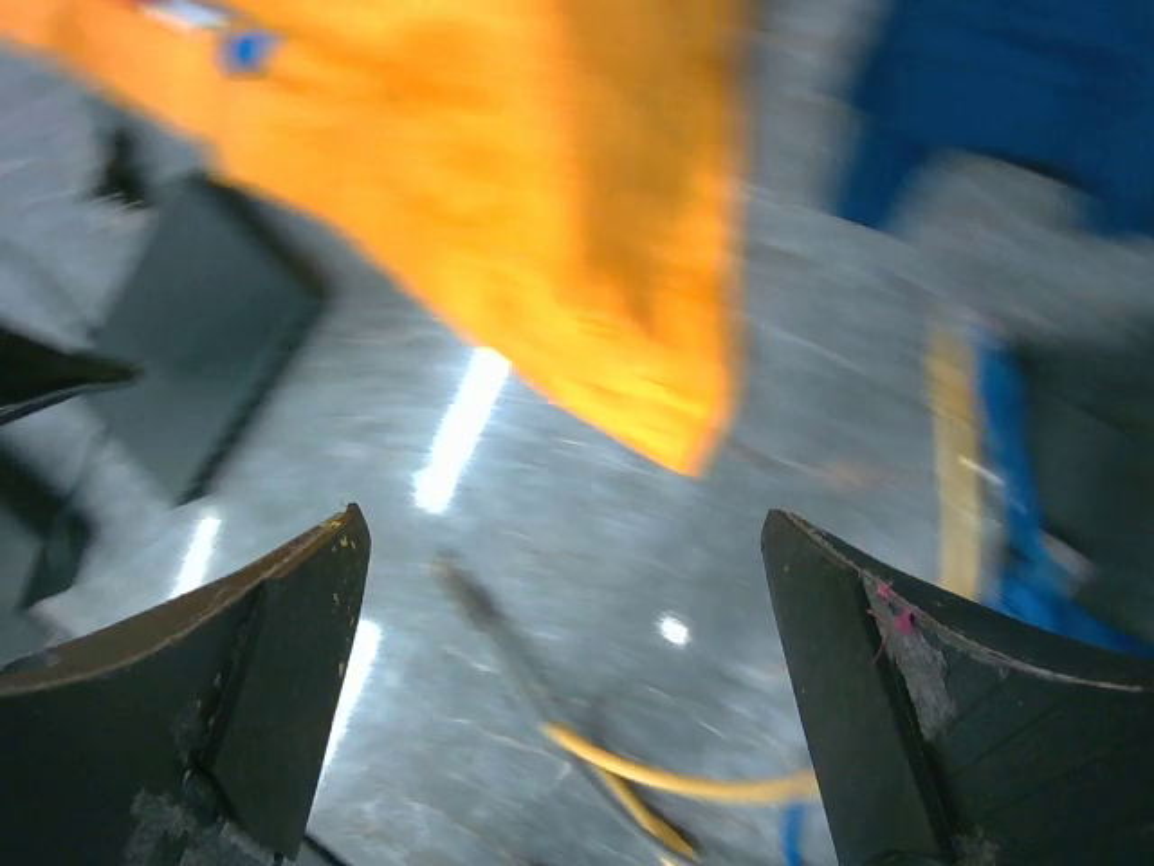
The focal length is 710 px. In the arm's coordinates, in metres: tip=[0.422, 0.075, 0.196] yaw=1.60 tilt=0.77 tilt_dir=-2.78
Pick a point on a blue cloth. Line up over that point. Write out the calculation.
Blue cloth: pixel (1032, 82)
Spot straight below the gripper: (688, 425)
Offset right in the picture ~ 0.115 m
Offset up in the picture ~ 0.120 m
Picture right, in the arm's axes = (cos(yaw), sin(yaw)) = (cos(1.60), sin(1.60)) = (-0.029, 1.000)
Picture up, in the arm's axes = (-sin(yaw), cos(yaw)) = (-1.000, -0.029)
Move = offset right * picture right + offset up * picture up = 0.115 * (-0.029, 1.000) + 0.120 * (-1.000, -0.029) = (-0.123, 0.112) m
Target = tip + move = (0.422, 0.075) + (-0.123, 0.112) = (0.299, 0.187) m
Distance to move = sqrt((-0.123)**2 + 0.112**2) = 0.166 m
Lined up before moving (within 0.02 m)? 0.166 >= 0.02, so no
